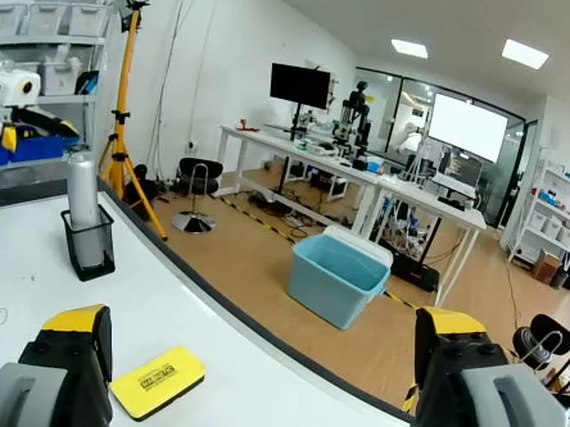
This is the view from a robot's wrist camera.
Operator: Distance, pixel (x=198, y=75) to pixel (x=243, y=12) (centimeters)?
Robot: roughly 105.0 centimeters
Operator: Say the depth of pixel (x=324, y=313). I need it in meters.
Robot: I'd say 1.489 meters.
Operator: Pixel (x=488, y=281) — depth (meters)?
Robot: That's 2.198 meters.
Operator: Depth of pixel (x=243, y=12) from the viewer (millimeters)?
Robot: Approximately 2587 millimeters.
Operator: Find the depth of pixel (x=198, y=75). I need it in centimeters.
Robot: Somewhere near 253.2 centimeters.
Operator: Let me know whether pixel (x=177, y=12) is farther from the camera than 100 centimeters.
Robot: Yes.
